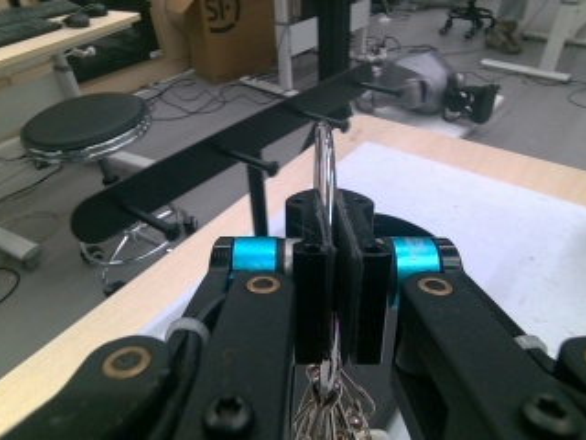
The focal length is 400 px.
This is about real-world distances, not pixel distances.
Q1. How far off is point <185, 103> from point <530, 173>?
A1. Straight line: 2098 millimeters.

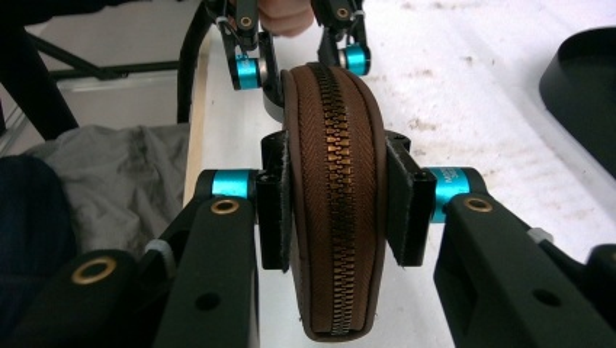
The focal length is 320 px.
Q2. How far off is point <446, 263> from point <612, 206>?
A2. Straight line: 201 millimeters.

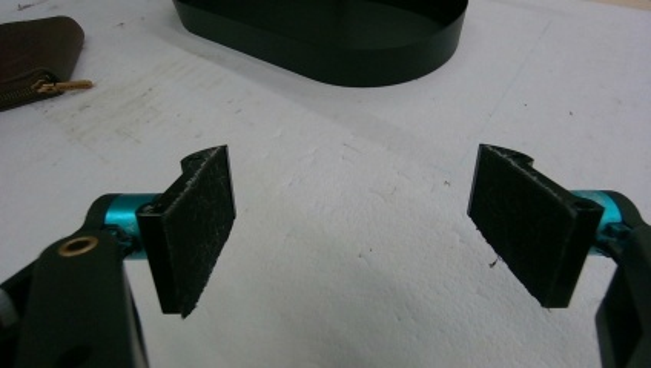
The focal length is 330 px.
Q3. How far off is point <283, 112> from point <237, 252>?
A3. Straight line: 107 millimeters.

